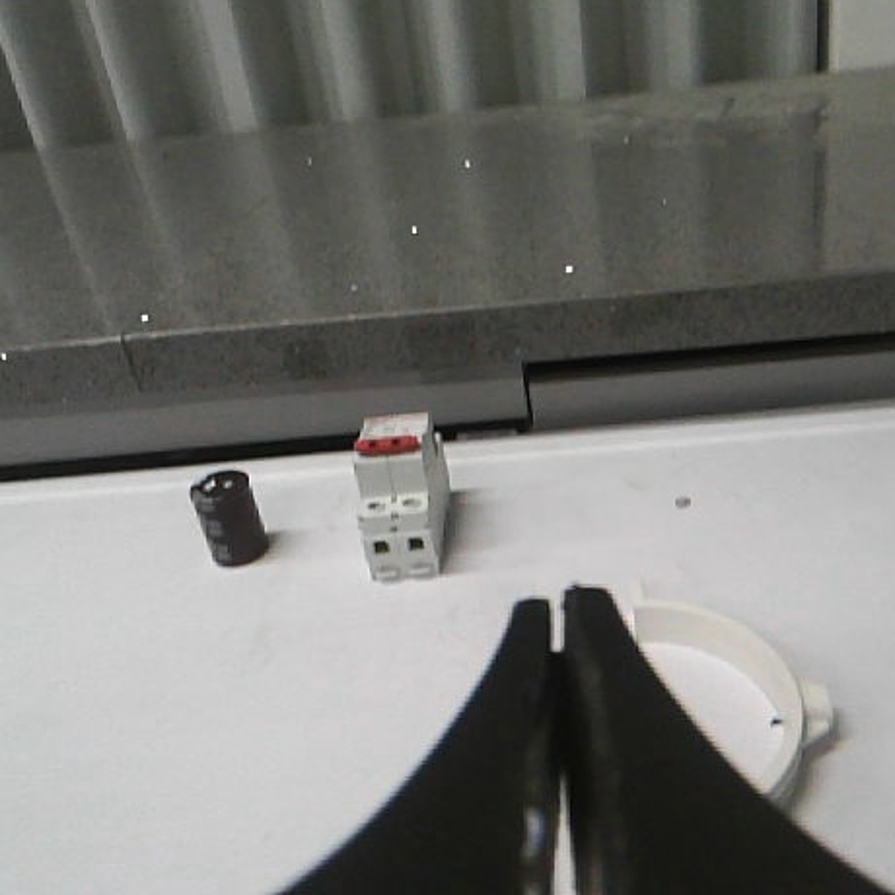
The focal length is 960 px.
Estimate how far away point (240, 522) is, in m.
0.508
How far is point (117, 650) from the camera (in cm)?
46.8
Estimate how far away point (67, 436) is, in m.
0.612
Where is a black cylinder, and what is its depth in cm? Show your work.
Location: (220, 497)
Endpoints: (215, 473), (243, 564)
Size in the image = √((243 - 215)² + (564 - 473)²) = 95 px
Actual size ≈ 5.1 cm
Distance = focal length × actual size / size in the image = 960 × 5.1 / 95 = 51.5 cm
